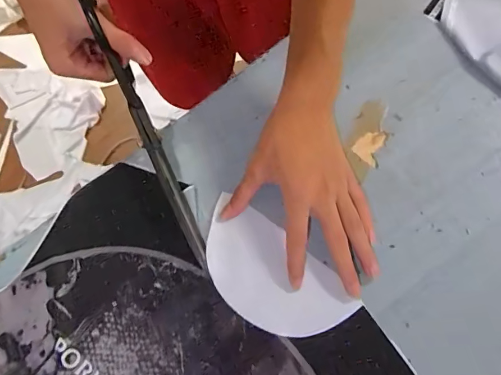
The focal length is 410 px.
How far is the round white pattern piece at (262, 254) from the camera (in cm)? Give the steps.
Endpoints: (216, 204), (351, 316)
Real size ≈ 16.4 cm
Apparent size = √((351 − 216)² + (316 − 204)²) = 175 px
Depth = focal length × real size ÷ apparent size = 410 × 16.4 ÷ 175 = 38.4 cm
